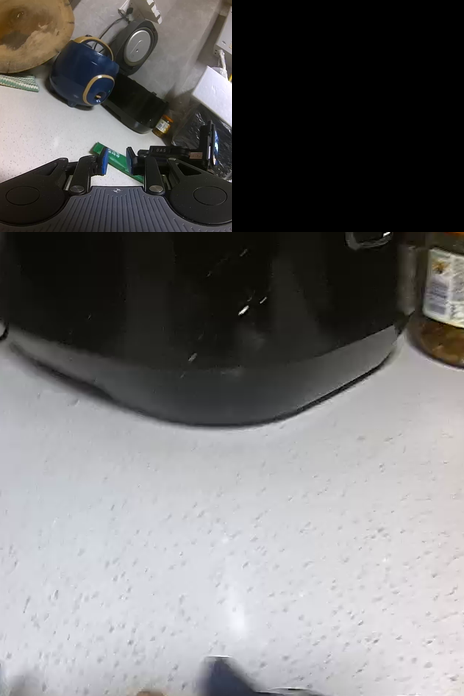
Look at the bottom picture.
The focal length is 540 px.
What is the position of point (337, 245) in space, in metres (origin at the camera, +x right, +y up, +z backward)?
(0.065, 0.123, -0.285)

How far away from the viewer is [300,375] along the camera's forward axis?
311 millimetres

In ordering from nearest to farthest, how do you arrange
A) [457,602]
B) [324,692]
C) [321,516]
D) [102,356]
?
[324,692] → [457,602] → [321,516] → [102,356]

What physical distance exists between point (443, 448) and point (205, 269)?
0.543ft

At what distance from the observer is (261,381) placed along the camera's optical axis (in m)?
0.299

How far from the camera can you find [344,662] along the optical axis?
0.590ft

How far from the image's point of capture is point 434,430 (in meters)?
0.317

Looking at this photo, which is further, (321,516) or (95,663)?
(321,516)

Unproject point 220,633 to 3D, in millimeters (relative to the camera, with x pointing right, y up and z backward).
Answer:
(-3, -62, -192)

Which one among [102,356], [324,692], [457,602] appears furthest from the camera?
[102,356]

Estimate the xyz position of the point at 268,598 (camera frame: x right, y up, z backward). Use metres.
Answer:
(0.015, -0.052, -0.207)

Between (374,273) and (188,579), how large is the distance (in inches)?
8.62

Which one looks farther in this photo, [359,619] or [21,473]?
[21,473]

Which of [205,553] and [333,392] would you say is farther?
[333,392]

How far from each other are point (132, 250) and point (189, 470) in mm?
122

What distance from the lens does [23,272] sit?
1.098 feet

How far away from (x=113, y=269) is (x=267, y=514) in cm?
15.5

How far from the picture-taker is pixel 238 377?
0.293 metres

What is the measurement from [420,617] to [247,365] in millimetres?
159

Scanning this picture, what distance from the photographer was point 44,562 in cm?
22.3

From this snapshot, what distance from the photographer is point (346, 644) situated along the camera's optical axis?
0.187 meters

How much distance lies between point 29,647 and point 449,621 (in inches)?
6.45

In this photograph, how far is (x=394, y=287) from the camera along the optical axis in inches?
13.17
